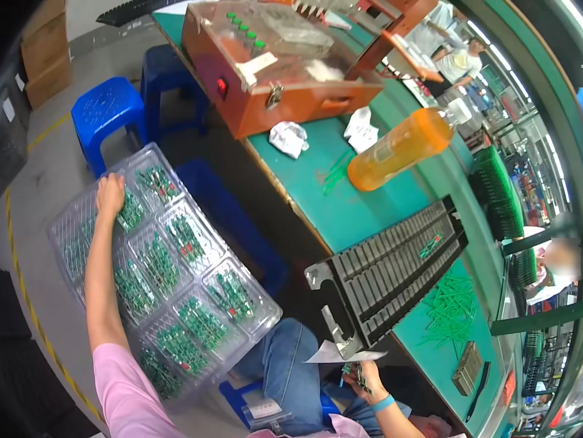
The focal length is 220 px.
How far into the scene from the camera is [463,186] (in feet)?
2.00

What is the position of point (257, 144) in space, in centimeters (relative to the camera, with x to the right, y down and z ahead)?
(-5.2, -11.1, 32.3)

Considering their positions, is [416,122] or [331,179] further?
[331,179]

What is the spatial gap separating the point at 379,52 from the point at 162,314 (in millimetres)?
670

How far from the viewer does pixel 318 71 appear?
1.112 ft

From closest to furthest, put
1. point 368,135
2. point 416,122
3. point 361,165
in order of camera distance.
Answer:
1. point 416,122
2. point 361,165
3. point 368,135

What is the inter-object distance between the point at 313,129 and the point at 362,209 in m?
0.16

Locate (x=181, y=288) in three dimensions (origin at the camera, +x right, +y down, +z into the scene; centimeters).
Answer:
(-24.5, 15.1, 43.5)

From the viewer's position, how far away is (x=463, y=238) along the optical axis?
44.7cm

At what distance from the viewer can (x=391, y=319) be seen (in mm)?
304

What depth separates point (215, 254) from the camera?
0.49 m

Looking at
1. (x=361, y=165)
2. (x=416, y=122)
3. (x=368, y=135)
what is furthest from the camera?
(x=368, y=135)

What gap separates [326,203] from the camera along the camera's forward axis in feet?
1.10

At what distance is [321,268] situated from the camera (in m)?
0.28

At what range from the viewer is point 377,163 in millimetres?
308

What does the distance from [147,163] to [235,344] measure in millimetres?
495

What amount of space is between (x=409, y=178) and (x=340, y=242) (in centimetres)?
26.3

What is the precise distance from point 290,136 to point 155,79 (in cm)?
75.9

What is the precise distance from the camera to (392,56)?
0.26m

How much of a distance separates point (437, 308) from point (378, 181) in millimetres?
289

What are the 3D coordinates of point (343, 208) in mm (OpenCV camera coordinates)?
(81, -17, 342)

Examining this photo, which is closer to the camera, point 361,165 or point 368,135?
point 361,165
